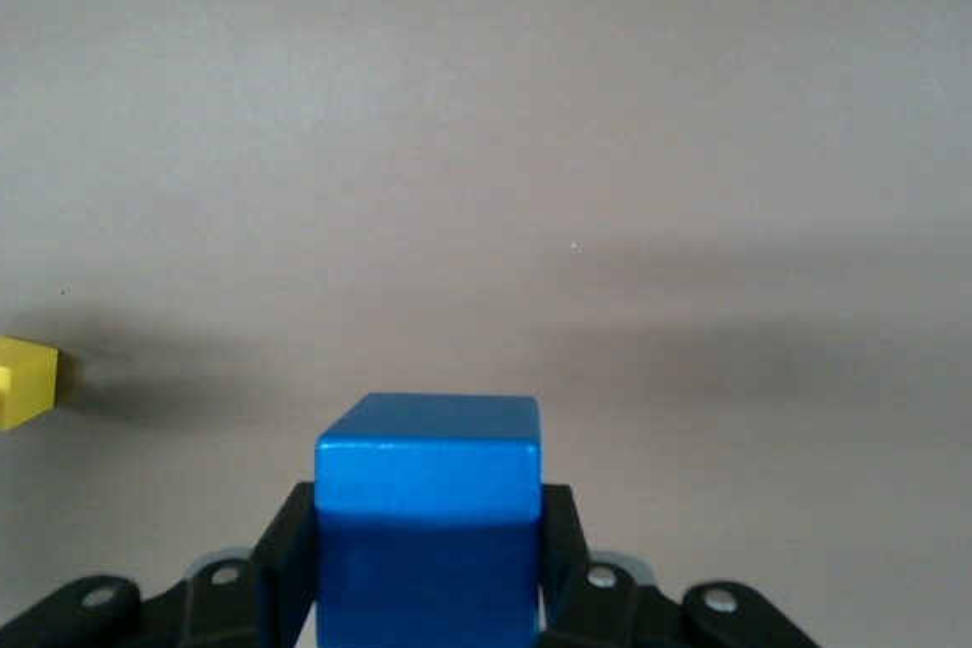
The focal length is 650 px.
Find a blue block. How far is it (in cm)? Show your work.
Pixel: (427, 542)
Endpoints: (316, 531), (540, 531)
Span in pixels = 540 - 316 = 224 px
Physical span ≈ 4.8 cm
Depth = focal length * physical span / span in pixels = 650 * 4.8 / 224 = 13.9 cm
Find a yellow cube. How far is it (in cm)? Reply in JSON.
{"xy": [4, 382], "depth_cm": 45.6}
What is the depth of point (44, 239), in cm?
48.7
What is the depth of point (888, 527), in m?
0.476
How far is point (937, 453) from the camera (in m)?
0.461
